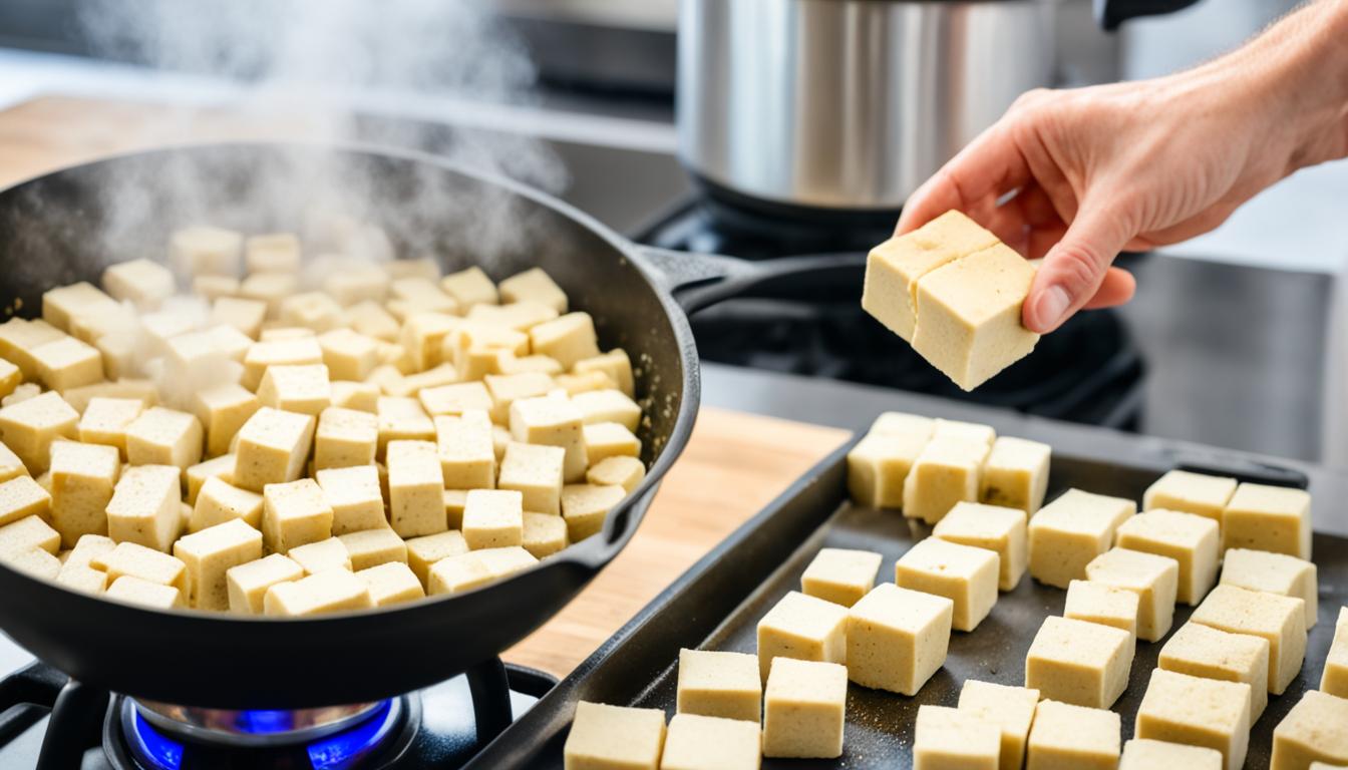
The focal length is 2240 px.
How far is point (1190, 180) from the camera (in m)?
0.883
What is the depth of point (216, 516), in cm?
81.0
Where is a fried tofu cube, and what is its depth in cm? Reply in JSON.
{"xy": [897, 638], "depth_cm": 83.7}
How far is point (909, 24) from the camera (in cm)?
114.6
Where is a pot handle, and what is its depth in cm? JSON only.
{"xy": [732, 273], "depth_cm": 88.0}
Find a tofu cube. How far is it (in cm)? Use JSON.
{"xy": [975, 316], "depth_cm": 81.8}
